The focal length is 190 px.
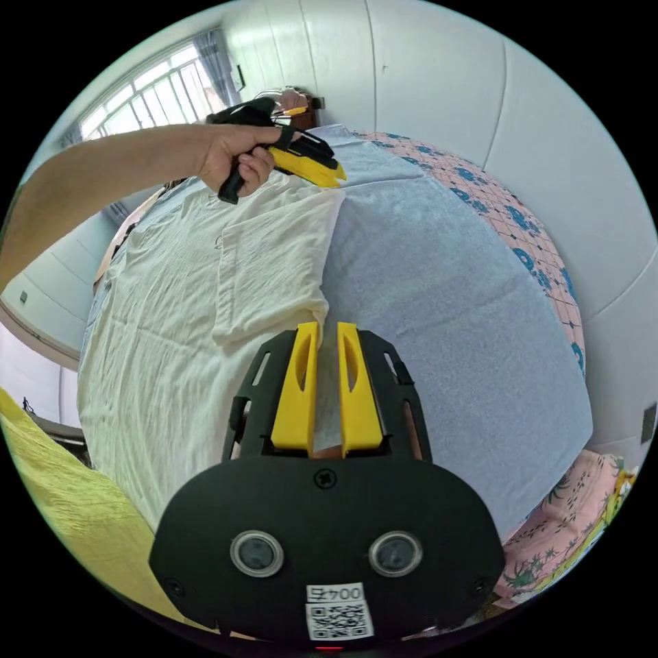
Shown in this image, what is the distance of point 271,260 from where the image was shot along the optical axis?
0.24 metres

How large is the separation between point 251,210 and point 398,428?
1.314 ft

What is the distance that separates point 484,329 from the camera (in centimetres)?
18.2

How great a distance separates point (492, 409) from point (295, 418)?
212 mm

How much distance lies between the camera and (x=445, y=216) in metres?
0.26

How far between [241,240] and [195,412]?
0.854 feet

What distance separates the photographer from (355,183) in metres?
0.31

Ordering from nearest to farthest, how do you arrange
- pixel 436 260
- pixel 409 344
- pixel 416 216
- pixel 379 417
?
pixel 379 417
pixel 409 344
pixel 436 260
pixel 416 216

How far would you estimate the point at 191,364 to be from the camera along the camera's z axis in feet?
0.68

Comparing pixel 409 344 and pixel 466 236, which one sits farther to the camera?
pixel 466 236

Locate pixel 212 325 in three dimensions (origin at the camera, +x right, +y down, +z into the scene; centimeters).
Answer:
(-14.7, -1.3, 22.3)

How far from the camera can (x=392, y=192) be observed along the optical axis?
0.29 m

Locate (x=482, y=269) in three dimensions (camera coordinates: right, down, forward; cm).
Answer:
(22.2, -9.4, 21.1)

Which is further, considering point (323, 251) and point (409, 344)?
point (323, 251)

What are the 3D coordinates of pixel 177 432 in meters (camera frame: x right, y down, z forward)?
(-0.183, 0.118, 0.175)

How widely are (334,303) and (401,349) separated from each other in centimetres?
8.9

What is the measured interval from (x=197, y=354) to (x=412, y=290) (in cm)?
27.4

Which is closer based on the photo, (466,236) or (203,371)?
(203,371)

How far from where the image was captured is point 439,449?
148 mm

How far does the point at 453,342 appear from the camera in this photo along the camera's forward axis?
183mm

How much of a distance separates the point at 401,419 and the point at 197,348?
0.799ft

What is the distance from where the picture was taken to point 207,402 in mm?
182

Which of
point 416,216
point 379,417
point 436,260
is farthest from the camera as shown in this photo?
point 416,216
